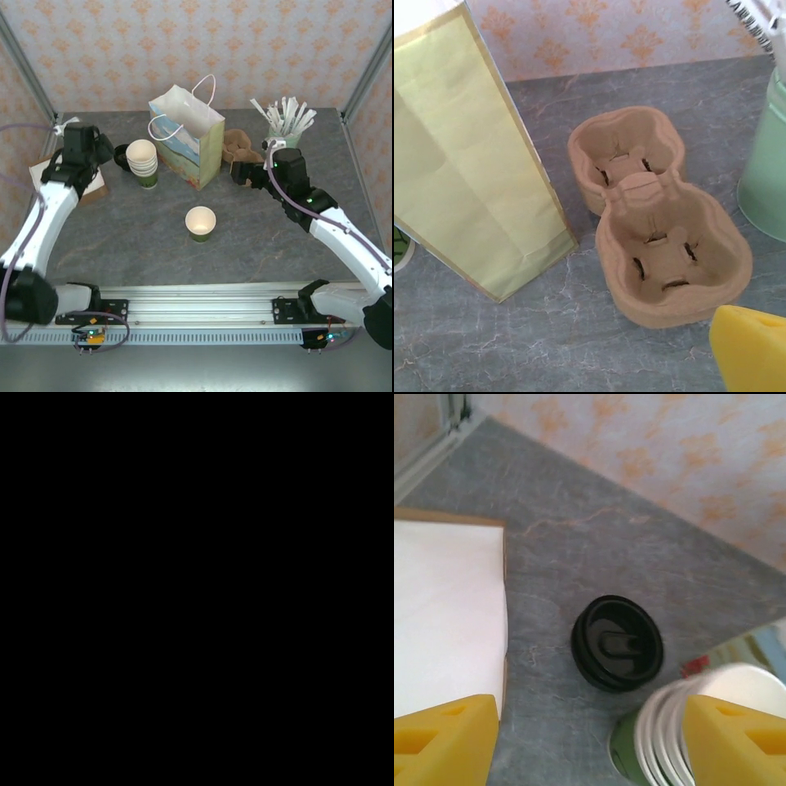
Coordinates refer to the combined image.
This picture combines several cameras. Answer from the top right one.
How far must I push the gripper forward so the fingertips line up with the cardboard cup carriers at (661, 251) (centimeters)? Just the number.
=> 17.2
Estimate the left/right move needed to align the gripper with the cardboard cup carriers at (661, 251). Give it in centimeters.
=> 10.1 right
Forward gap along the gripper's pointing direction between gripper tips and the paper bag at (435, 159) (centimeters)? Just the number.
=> 12.4
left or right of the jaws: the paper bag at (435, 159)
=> left
